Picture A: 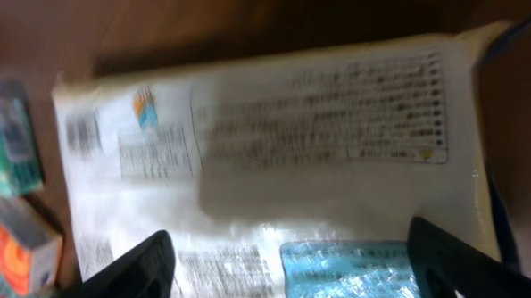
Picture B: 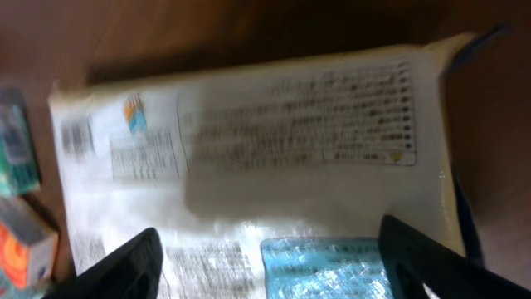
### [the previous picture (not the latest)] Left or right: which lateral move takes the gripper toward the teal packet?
left

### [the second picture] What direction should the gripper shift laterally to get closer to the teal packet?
left

